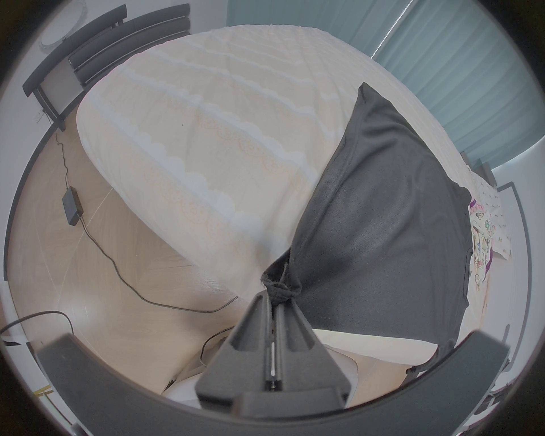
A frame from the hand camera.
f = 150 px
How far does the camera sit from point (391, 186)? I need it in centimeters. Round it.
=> 16
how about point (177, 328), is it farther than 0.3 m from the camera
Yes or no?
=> Yes.
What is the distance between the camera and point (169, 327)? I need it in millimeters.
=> 390
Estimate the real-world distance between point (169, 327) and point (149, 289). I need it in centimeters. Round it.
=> 16
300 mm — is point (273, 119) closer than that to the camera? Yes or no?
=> Yes.
